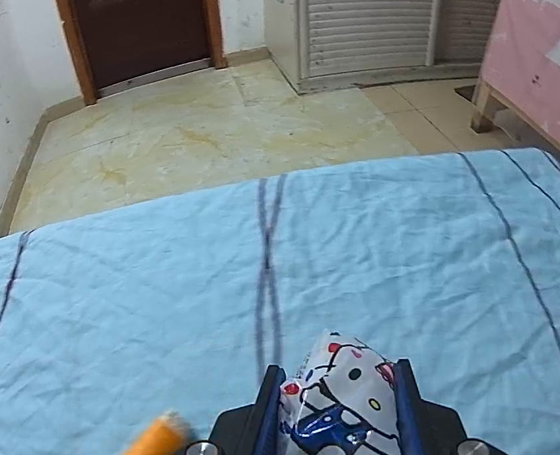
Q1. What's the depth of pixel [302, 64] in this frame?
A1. 189.8 centimeters

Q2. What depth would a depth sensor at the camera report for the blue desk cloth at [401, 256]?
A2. 24.4 centimeters

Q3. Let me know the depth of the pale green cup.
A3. not visible

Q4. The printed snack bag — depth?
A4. 8.9 centimeters

